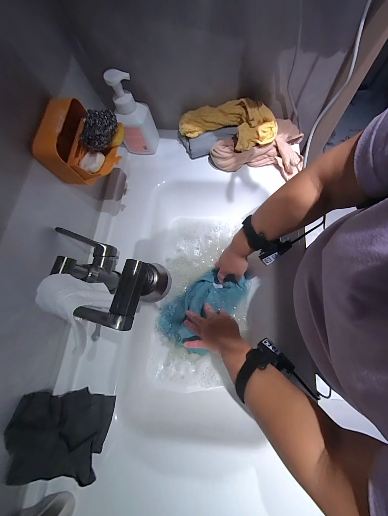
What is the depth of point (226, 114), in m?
0.463
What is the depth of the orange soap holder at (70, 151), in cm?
36.2
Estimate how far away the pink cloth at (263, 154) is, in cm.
53.1
